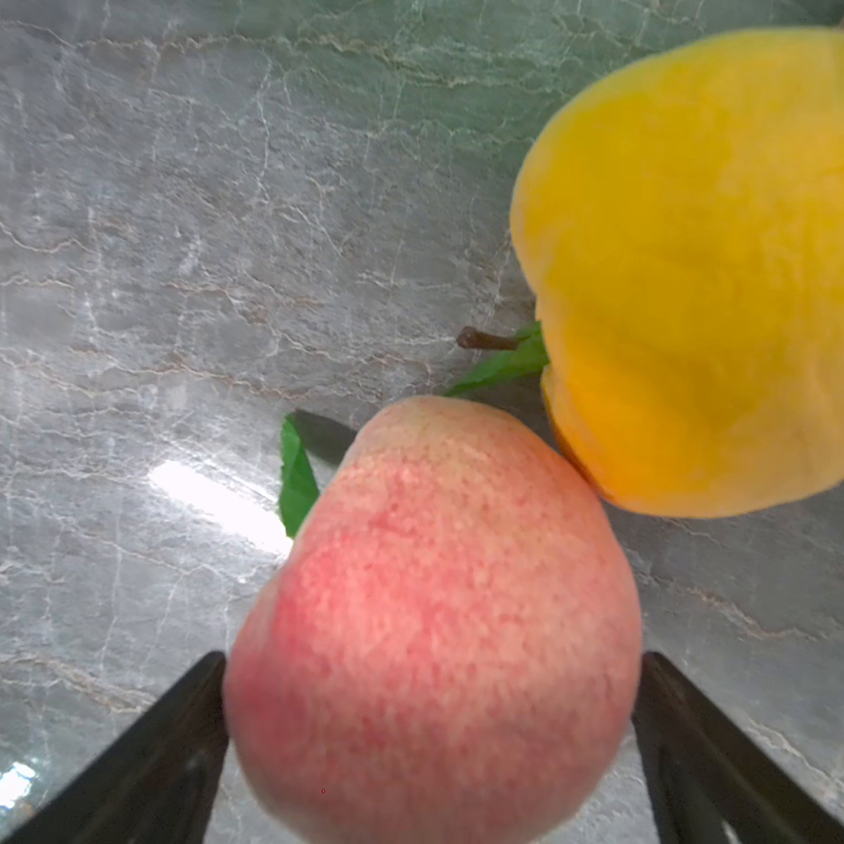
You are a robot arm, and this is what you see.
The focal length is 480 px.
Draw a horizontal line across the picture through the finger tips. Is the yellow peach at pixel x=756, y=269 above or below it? Above
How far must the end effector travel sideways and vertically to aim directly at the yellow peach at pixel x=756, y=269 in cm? Right by 4.3 cm, up by 7.5 cm
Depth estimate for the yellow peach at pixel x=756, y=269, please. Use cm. 6.3 cm
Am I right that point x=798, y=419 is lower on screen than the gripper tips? No
